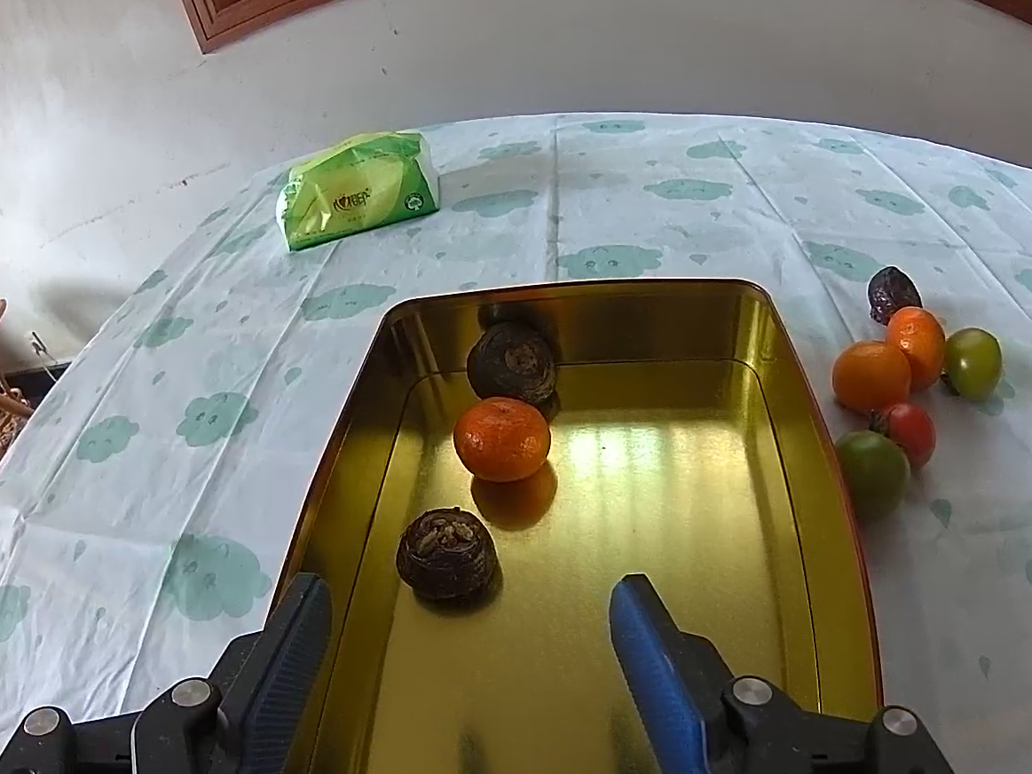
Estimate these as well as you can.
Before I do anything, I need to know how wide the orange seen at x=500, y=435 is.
1.5 inches.
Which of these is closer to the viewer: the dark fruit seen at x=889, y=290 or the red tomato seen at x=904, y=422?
The red tomato.
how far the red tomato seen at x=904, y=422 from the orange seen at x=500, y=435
6.7 inches.
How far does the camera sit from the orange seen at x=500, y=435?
8.3 inches.
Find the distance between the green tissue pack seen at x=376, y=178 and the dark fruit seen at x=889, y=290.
14.7 inches.
